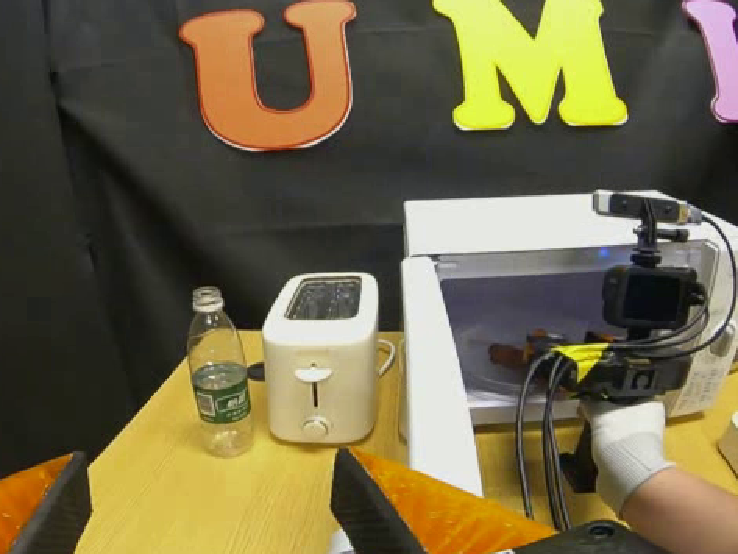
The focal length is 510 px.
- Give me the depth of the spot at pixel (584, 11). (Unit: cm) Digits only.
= 73.8
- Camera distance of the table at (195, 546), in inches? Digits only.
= 14.3
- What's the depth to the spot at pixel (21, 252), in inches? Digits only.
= 26.0
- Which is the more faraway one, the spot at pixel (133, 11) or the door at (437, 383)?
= spot at pixel (133, 11)
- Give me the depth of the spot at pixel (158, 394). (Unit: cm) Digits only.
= 60.5
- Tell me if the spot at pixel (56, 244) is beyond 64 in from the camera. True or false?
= false
